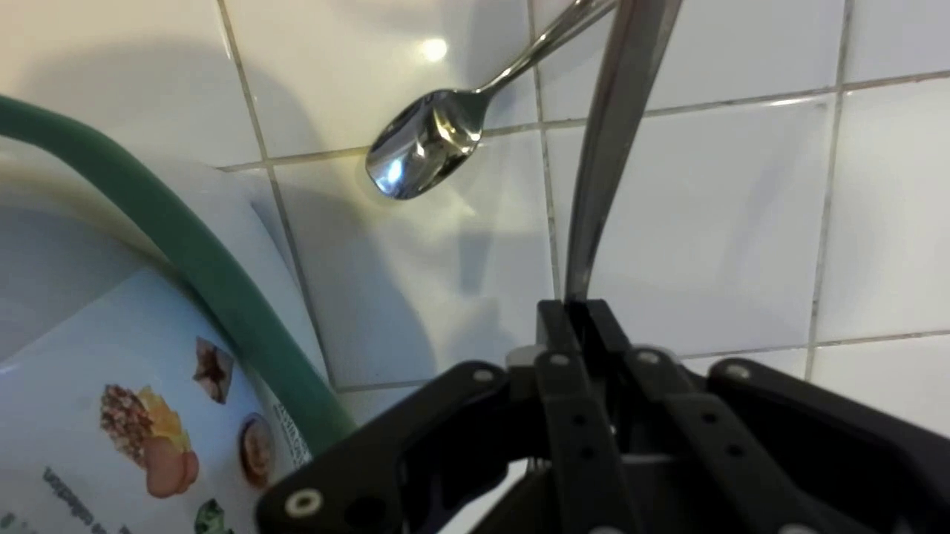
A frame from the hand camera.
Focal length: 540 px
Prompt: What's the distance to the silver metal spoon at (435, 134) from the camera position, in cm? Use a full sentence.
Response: From the viewpoint of this photo, the silver metal spoon at (435, 134) is 20.3cm away.

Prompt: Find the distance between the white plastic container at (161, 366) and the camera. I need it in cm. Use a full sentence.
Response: The estimated depth of the white plastic container at (161, 366) from the camera is 13.5cm.

